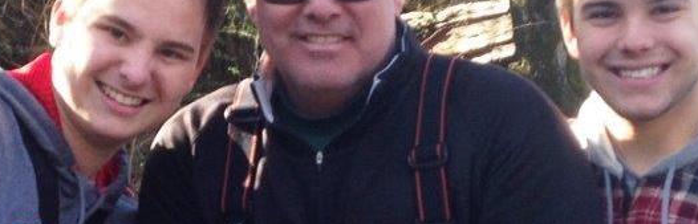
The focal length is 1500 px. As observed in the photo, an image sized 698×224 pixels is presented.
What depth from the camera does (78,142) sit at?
389 cm

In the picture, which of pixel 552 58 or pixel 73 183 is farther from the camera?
pixel 552 58

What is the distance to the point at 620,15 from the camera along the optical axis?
3.91 m

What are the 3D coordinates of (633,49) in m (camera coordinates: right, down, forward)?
(0.70, -0.16, 3.83)

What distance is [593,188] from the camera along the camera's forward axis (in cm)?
376

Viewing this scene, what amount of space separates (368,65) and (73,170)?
0.81 metres

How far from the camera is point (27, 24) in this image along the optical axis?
382 inches

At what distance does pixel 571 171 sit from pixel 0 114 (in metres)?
1.39

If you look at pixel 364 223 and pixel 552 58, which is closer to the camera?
pixel 364 223

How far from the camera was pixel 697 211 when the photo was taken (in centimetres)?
373

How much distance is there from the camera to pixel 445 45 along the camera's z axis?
1152cm

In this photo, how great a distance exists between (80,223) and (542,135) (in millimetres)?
1194

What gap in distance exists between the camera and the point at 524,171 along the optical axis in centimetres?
364

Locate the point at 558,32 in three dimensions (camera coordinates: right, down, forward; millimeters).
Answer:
(1596, -616, 11774)

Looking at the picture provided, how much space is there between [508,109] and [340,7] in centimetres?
50

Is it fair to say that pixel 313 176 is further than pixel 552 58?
No

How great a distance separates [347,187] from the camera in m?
3.76

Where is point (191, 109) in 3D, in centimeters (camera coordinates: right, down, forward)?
(-44, -1, 416)

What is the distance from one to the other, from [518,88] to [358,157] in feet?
1.40

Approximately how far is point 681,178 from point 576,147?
0.26 metres

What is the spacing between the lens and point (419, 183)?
12.1 feet
